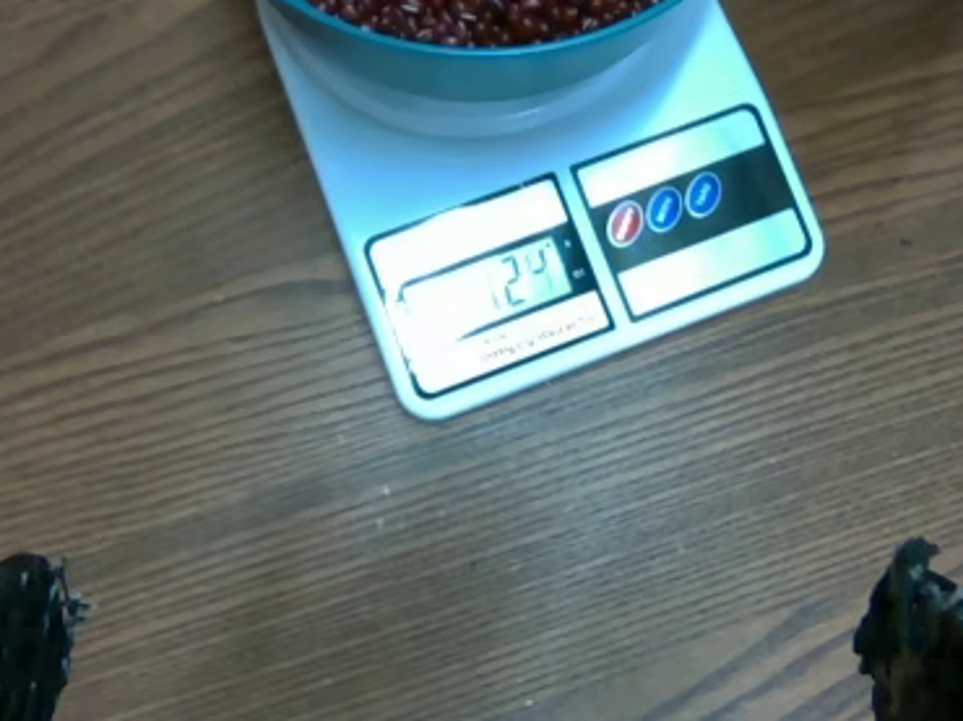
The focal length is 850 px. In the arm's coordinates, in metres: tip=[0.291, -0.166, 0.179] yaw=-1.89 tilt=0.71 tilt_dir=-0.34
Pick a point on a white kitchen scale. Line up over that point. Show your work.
White kitchen scale: pixel (576, 217)
Spot straight below the gripper: (463, 554)
Error right in the picture ~ 0.035 m
Error up in the picture ~ 0.108 m
Picture right, in the arm's axes = (cos(yaw), sin(yaw)) = (cos(-1.89), sin(-1.89)) = (-0.314, -0.949)
Picture up, in the arm's axes = (-sin(yaw), cos(yaw)) = (0.949, -0.314)
Move = error right * picture right + error up * picture up = 0.035 * (-0.314, -0.949) + 0.108 * (0.949, -0.314) = (0.092, -0.067) m
Target = tip + move = (0.291, -0.166) + (0.092, -0.067) = (0.383, -0.233) m
Distance to move = sqrt(0.092**2 + (-0.067)**2) = 0.114 m
Lined up before moving (within 0.02 m)? 0.114 >= 0.02, so no
